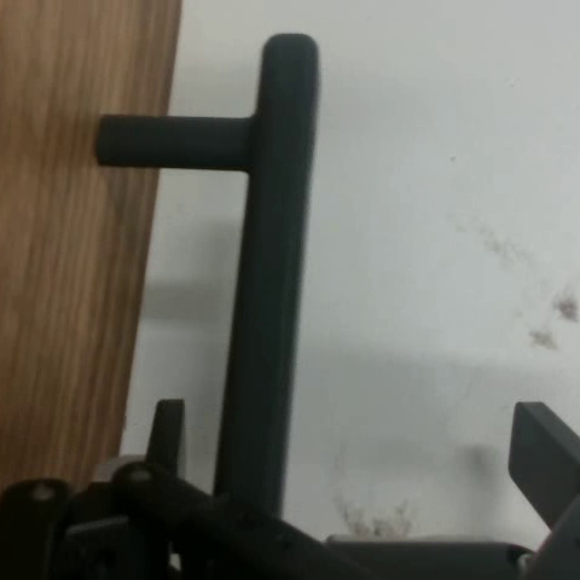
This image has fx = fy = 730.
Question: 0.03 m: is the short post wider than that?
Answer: no

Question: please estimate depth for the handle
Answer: 0.154 m

